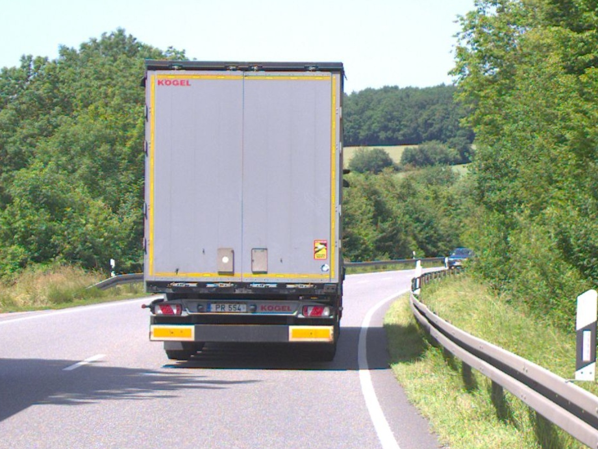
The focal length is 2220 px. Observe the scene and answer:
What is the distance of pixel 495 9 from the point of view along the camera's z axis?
221 feet

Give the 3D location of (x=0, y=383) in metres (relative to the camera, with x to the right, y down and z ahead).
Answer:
(-3.34, 1.77, 24.81)

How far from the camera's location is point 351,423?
65.6ft

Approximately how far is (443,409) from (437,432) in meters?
2.19

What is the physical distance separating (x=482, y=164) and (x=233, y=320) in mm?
29374

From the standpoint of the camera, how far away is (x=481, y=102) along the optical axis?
6701cm

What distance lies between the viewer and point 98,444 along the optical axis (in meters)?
17.6

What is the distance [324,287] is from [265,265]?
0.78 m

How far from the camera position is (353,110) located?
27.8 meters

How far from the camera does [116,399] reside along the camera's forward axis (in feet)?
74.6

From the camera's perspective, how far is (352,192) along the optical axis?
27.7 meters

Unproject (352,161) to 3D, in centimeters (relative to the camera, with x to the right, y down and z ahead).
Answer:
(67, -78, 2775)

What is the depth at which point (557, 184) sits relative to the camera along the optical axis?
173 feet

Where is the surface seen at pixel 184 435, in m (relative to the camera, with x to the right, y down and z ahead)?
(-0.96, 1.75, 18.59)

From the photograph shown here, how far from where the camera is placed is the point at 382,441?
18038mm
